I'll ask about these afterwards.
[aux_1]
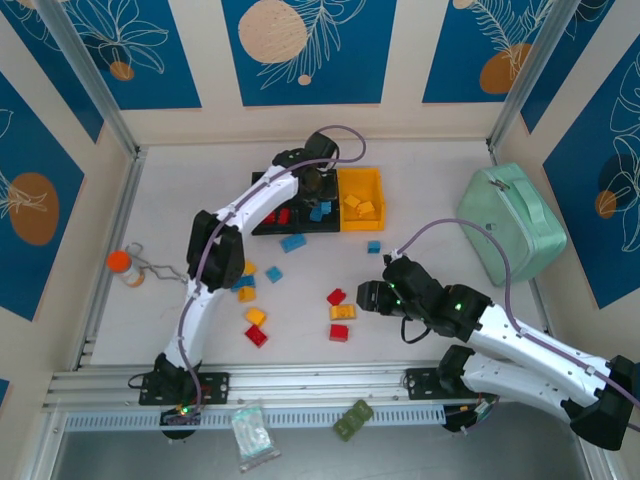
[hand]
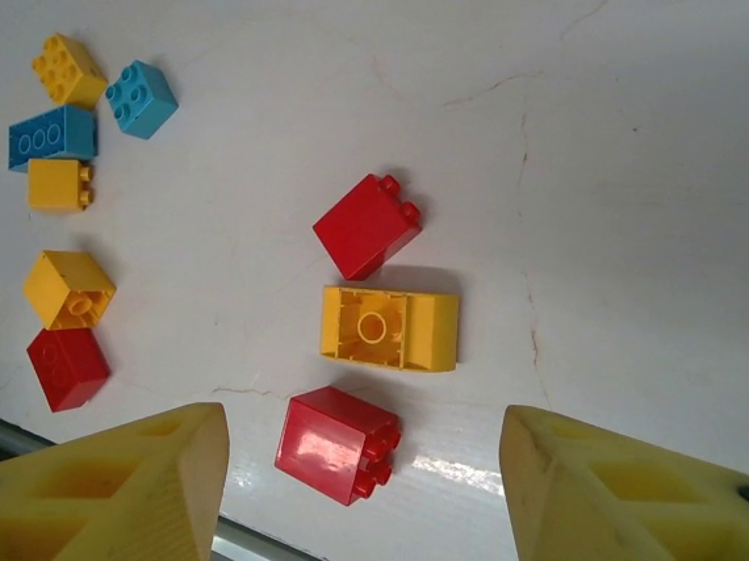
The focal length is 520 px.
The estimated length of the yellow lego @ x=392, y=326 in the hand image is 5.9cm.
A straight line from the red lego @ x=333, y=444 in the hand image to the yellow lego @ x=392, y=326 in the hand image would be 5.3cm long.
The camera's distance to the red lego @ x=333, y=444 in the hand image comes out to 20.9cm.
